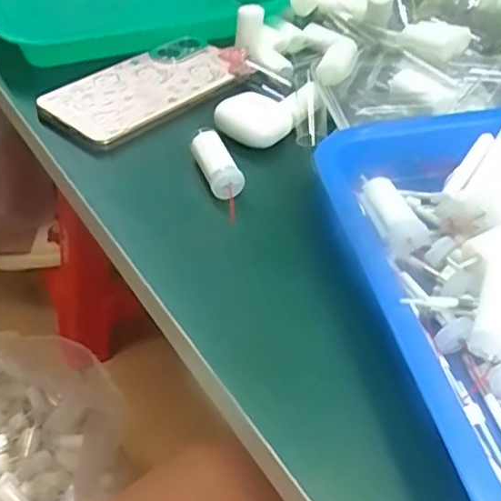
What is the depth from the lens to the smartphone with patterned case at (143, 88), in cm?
48.1
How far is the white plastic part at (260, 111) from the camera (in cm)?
44.4
